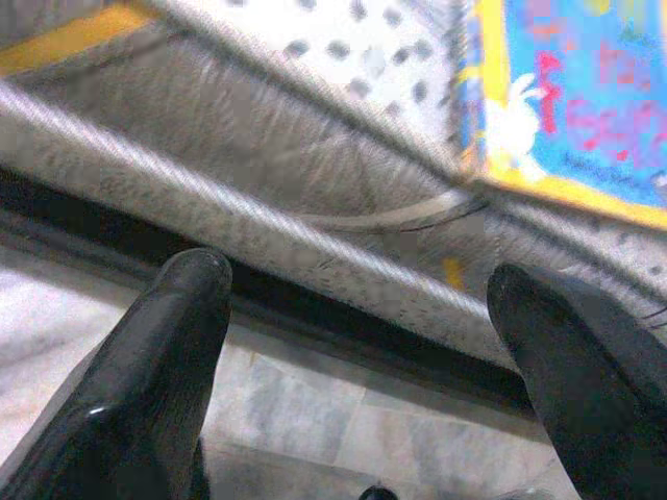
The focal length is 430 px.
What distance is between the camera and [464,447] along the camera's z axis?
654mm

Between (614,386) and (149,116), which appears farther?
(149,116)

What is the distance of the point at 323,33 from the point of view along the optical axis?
0.162m

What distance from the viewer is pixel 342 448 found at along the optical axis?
22.91 inches

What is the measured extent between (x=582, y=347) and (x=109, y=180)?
21.6cm

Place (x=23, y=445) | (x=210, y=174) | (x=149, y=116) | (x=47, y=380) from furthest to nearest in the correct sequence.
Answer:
1. (x=47, y=380)
2. (x=210, y=174)
3. (x=149, y=116)
4. (x=23, y=445)

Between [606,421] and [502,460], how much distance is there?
2.351 feet

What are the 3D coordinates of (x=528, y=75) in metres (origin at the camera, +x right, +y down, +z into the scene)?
(0.084, -0.079, 0.188)

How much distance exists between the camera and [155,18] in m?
0.142

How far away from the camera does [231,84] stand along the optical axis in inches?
6.11

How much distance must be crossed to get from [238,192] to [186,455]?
0.138m

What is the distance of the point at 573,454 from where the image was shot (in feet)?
0.235

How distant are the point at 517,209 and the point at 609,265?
0.065 metres

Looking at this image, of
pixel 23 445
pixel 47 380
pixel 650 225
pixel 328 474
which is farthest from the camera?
pixel 328 474

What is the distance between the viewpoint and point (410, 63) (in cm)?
17.5

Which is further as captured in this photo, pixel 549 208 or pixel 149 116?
pixel 549 208

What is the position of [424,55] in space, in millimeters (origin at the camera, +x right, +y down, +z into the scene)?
(35, -83, 178)

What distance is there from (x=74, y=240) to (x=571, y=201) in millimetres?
334

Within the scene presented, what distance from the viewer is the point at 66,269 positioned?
0.485 meters

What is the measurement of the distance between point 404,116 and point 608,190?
0.107 m

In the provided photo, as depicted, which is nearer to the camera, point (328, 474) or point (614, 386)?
point (614, 386)

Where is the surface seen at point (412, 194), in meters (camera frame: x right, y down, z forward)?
(0.031, -0.025, 0.181)

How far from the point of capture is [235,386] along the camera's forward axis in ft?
1.753
